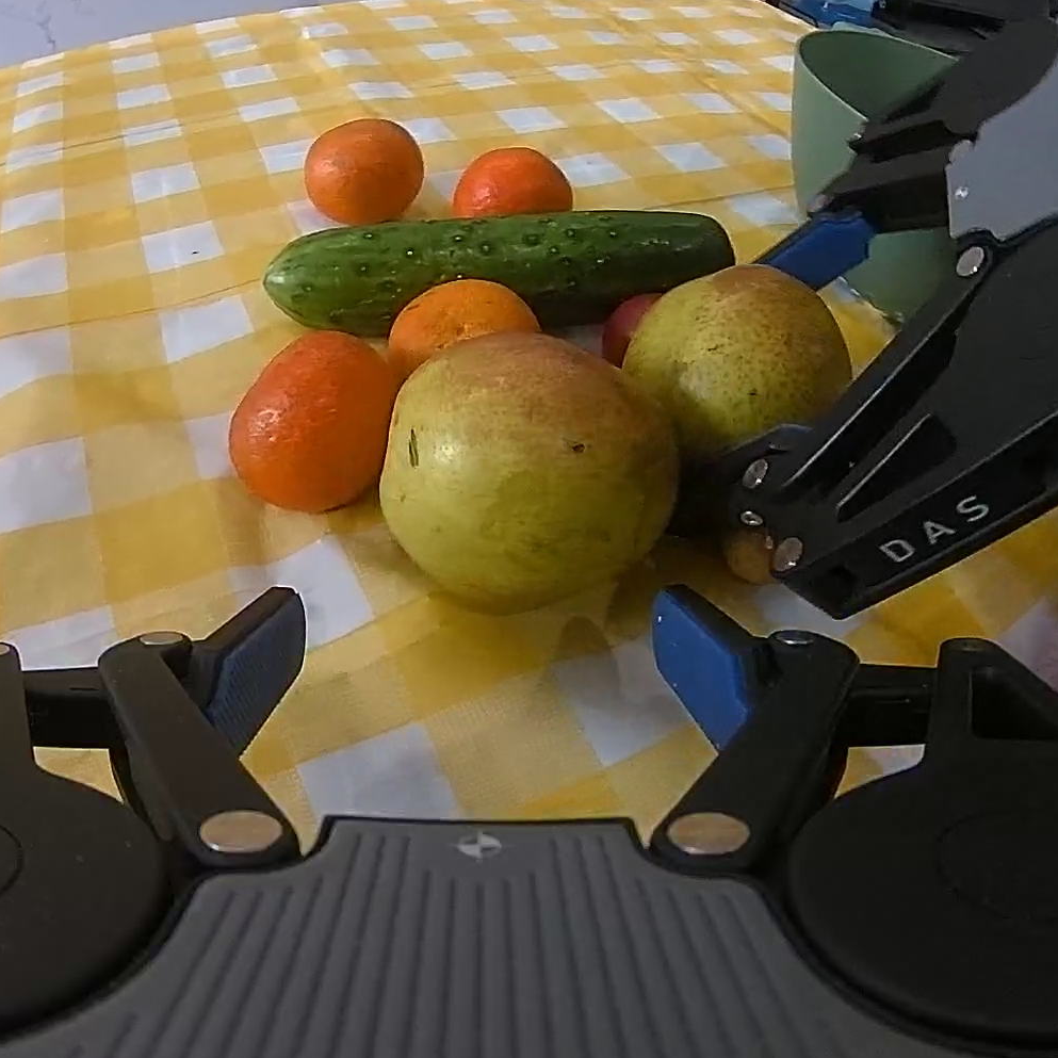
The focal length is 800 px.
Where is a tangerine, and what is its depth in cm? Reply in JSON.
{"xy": [465, 309], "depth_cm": 22.1}
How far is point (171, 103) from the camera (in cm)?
39.2
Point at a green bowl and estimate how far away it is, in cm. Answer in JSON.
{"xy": [849, 72], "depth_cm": 34.4}
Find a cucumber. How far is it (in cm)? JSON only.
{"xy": [571, 265], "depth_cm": 25.5}
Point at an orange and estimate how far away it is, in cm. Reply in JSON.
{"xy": [311, 424], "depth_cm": 19.4}
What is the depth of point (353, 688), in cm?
17.8
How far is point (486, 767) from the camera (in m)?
0.17
